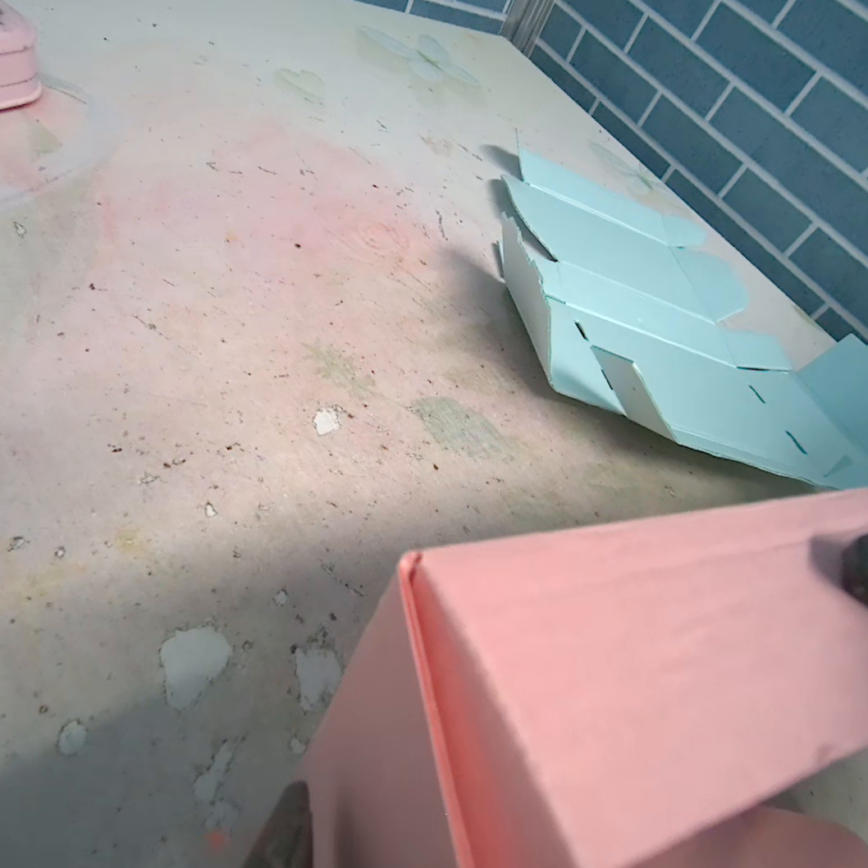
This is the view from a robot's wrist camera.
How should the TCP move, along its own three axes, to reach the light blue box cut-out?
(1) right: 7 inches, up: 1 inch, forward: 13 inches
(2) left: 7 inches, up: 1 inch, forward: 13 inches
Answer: (1) right: 7 inches, up: 1 inch, forward: 13 inches
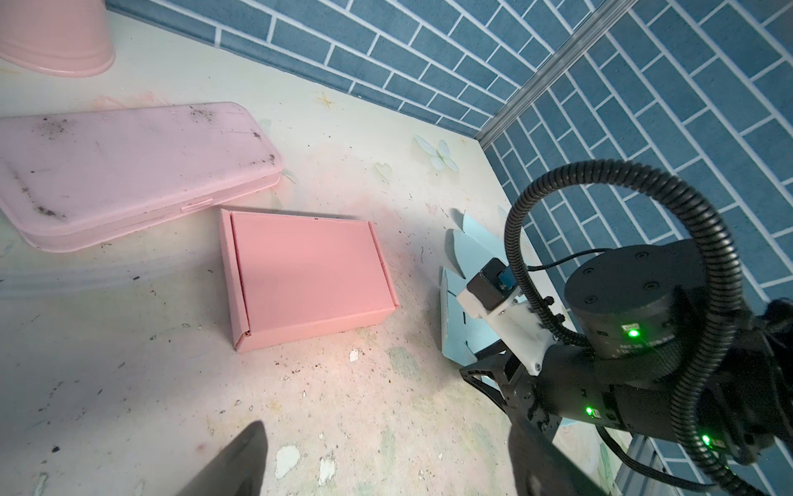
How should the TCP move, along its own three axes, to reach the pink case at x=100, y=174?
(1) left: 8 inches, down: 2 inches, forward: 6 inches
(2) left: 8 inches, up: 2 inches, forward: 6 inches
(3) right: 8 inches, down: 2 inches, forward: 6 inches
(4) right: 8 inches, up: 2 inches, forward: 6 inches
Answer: (2) left: 8 inches, up: 2 inches, forward: 6 inches
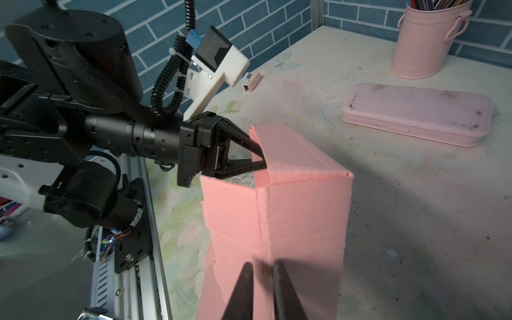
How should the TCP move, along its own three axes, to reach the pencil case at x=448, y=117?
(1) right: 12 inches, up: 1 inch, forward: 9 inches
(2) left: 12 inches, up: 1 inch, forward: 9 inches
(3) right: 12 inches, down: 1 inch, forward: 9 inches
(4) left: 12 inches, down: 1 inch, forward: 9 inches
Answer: (1) right: 12 inches, up: 1 inch, forward: 9 inches
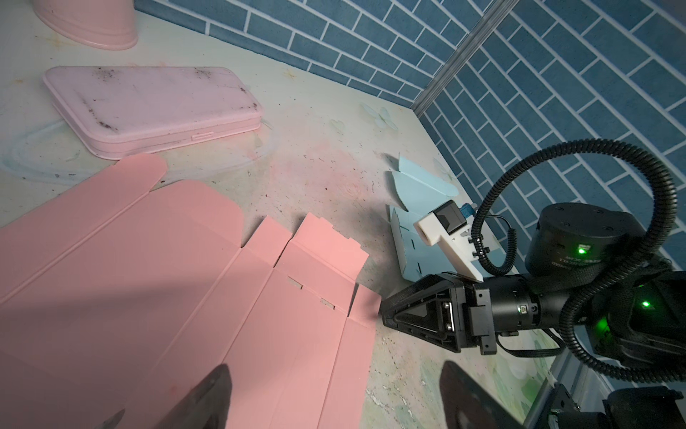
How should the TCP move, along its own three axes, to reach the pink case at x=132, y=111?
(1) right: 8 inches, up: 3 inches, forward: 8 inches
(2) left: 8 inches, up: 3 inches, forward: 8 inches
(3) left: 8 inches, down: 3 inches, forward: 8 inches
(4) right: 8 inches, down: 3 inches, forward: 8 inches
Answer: (2) left: 8 inches, up: 3 inches, forward: 8 inches
